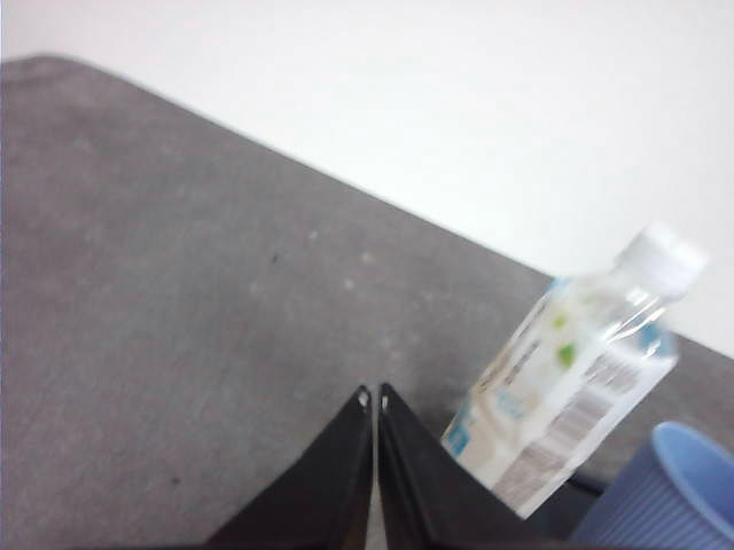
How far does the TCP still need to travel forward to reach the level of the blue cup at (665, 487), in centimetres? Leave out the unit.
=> 11.5
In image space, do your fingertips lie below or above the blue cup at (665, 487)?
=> above
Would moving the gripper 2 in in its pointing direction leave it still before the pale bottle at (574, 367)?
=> yes
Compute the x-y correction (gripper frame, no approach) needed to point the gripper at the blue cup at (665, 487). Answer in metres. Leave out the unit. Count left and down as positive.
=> -0.152, 0.131
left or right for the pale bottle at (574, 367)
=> right
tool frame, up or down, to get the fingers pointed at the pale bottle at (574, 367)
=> down
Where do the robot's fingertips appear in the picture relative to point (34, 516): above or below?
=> above
